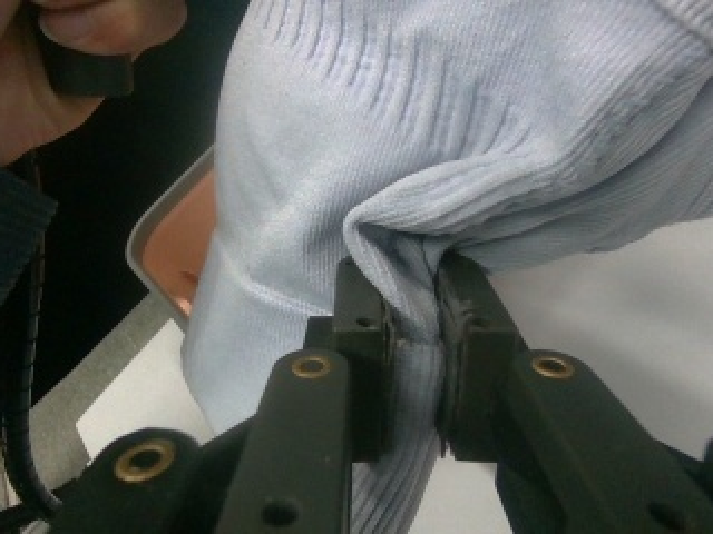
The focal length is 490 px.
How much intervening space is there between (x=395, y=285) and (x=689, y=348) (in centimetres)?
21.2

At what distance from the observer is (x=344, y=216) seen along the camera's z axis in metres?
0.106

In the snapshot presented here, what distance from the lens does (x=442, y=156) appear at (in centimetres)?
9.6

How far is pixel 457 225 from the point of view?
0.313 feet

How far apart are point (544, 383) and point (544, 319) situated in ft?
0.724

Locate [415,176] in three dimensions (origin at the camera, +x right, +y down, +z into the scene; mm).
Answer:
(11, -17, 94)

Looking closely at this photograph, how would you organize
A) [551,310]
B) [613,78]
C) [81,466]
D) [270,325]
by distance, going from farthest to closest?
[81,466]
[551,310]
[270,325]
[613,78]

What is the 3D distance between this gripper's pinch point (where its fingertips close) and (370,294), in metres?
0.022

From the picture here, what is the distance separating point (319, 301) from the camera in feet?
0.394

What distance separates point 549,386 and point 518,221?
46 millimetres

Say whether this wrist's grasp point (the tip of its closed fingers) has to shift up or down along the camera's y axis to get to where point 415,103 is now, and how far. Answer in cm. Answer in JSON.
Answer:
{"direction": "up", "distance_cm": 3.8}

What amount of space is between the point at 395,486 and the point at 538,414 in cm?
3.8

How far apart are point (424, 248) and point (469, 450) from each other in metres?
0.042

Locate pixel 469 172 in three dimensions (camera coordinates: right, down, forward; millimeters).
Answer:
(21, -18, 92)

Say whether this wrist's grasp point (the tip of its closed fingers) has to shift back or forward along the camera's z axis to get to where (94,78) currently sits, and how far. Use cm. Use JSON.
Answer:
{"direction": "forward", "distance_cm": 3.1}

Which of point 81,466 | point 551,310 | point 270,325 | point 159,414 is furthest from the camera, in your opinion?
point 81,466

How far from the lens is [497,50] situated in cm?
8.9

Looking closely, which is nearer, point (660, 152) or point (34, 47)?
point (660, 152)

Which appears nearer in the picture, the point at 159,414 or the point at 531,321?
the point at 531,321

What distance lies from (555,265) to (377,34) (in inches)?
9.00

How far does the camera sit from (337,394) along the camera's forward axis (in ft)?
0.219

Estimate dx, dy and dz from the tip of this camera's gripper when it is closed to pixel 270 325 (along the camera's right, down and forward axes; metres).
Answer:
(-0.032, 0.009, 0.017)

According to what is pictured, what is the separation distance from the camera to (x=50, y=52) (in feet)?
0.442

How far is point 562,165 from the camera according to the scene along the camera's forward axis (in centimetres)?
8.7

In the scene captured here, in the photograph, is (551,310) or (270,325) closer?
(270,325)

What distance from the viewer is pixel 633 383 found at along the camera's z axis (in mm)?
236

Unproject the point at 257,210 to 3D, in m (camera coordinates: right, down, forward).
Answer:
(-0.026, -0.015, 0.125)
